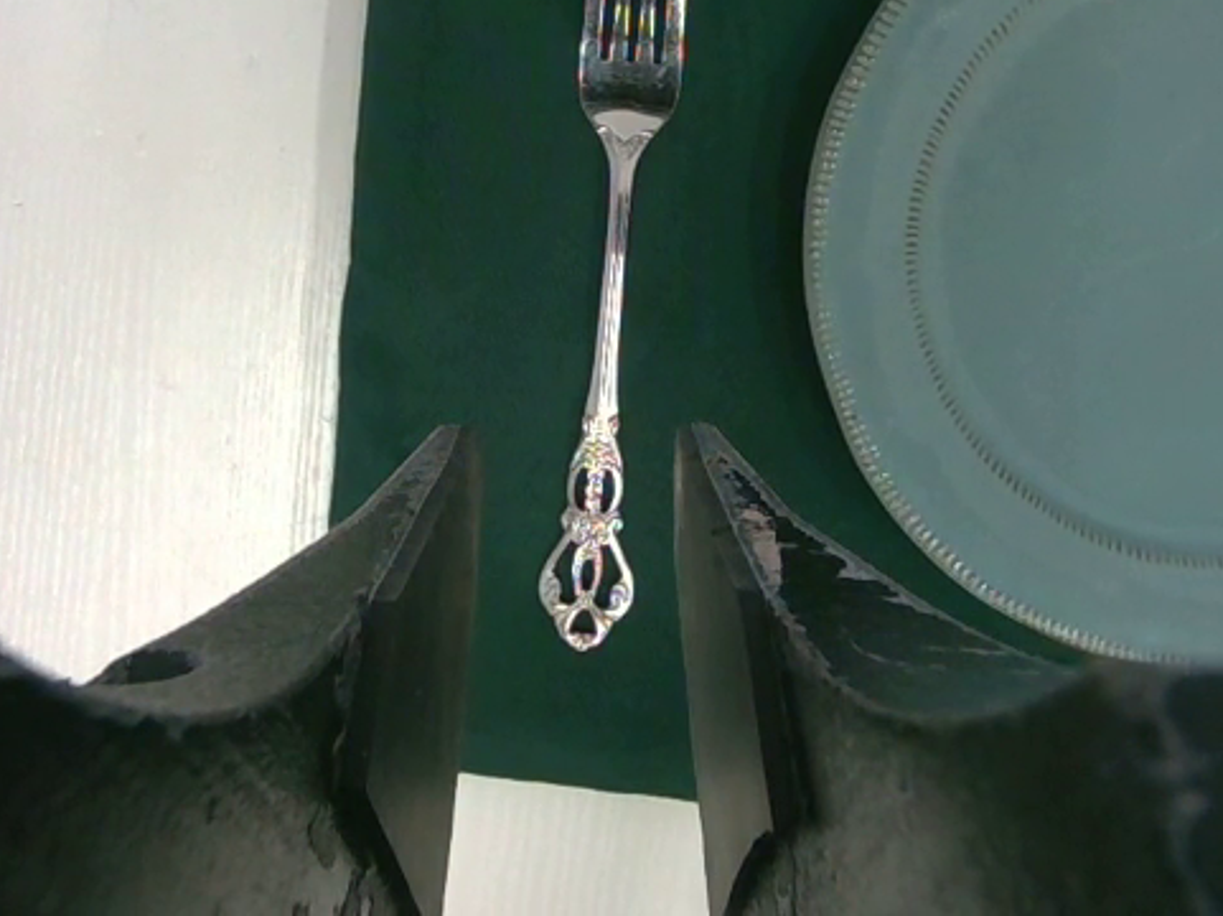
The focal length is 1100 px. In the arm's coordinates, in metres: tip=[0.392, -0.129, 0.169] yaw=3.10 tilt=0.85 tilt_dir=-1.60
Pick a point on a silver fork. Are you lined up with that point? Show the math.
Silver fork: pixel (629, 64)
Where the gripper would land if lowered straight down: (587, 360)
Error right in the image: about 0.012 m
Error up in the image: about 0.079 m
Image right, in the arm's axes = (cos(yaw), sin(yaw)) = (cos(3.10), sin(3.10)) = (-0.999, 0.042)
Image up, in the arm's axes = (-sin(yaw), cos(yaw)) = (-0.042, -0.999)
Move = error right * image right + error up * image up = 0.012 * (-0.999, 0.042) + 0.079 * (-0.042, -0.999) = (-0.015, -0.078) m
Target = tip + move = (0.392, -0.129) + (-0.015, -0.078) = (0.377, -0.207) m
Length of the move = sqrt((-0.015)^2 + (-0.078)^2) = 0.079 m
Lined up (within 0.02 m)? 0.079 >= 0.02, so no
